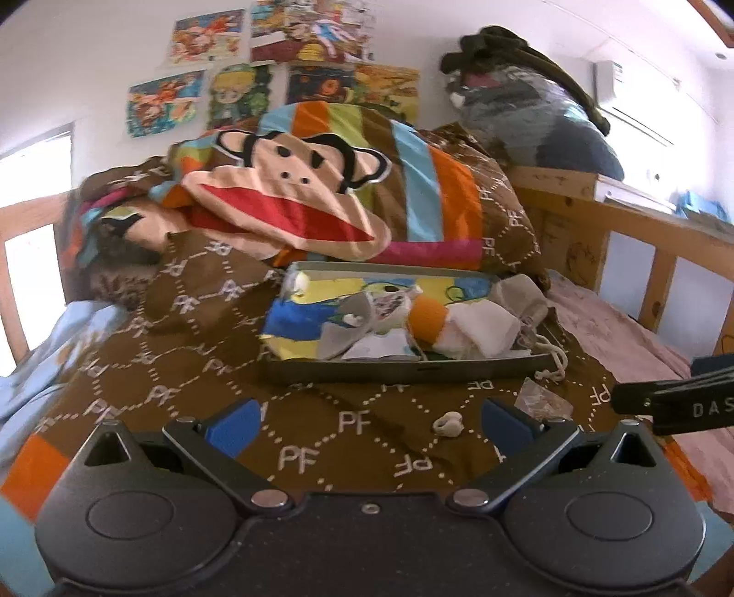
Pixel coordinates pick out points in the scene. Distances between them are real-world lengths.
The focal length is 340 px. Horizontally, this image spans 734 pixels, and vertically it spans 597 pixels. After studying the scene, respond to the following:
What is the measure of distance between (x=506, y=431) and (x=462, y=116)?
131.4 centimetres

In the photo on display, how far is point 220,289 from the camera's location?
459 mm

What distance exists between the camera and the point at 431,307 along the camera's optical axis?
408mm

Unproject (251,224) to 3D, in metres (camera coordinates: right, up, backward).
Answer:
(-0.190, 0.141, -0.505)

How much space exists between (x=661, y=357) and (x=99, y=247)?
3.158ft

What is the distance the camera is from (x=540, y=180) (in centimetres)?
87.0

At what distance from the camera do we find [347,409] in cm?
32.8

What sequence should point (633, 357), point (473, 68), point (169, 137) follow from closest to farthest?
point (633, 357), point (473, 68), point (169, 137)

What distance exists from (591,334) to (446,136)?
0.737m

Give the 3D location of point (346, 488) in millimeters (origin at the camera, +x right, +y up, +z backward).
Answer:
(-20, -136, -243)

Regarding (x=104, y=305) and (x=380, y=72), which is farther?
(x=380, y=72)

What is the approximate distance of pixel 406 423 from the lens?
314 mm

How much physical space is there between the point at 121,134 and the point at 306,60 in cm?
91.1

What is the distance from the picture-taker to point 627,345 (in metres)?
0.433

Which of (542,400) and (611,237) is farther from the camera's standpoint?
(611,237)

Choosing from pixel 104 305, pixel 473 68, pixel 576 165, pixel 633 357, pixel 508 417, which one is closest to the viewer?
pixel 508 417

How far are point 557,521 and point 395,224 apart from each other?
56.2 centimetres

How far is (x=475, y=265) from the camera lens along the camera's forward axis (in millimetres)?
595

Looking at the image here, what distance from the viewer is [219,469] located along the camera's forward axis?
66 mm

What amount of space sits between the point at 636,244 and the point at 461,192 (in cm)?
39.3

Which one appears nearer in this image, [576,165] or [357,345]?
[357,345]

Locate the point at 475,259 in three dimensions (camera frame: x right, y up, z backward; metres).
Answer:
(0.184, 0.098, -0.590)

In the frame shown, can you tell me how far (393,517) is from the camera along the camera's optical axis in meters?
0.054
